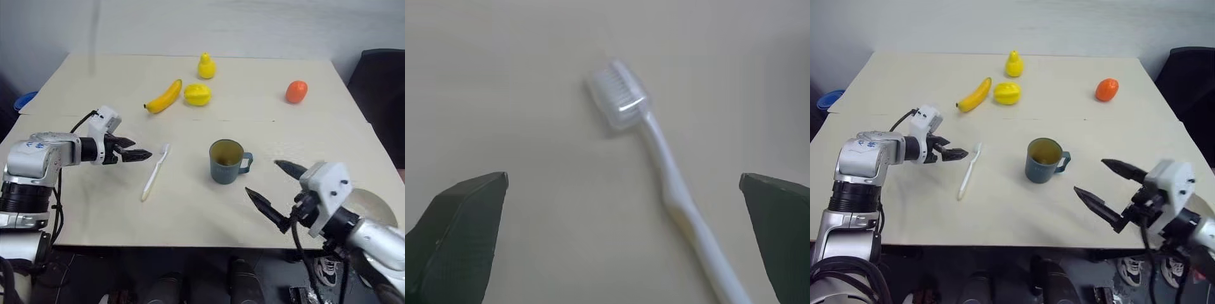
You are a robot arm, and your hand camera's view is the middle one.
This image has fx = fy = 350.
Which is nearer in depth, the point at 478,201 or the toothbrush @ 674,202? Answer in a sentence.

Looking at the point at 478,201 and the toothbrush @ 674,202, what sits nearer the lens is the point at 478,201.

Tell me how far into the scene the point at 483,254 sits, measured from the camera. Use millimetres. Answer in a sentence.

The point at 483,254 appears at a camera distance of 79 mm.

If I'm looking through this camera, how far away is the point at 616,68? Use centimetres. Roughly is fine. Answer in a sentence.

The estimated depth of the point at 616,68 from the camera is 18 cm.

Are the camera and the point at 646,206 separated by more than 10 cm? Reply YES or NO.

YES

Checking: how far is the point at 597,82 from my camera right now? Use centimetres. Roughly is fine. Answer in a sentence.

From the lens, the point at 597,82 is about 17 cm away.

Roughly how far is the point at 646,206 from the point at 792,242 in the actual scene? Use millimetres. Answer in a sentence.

The distance separating the point at 646,206 and the point at 792,242 is roughly 85 mm.

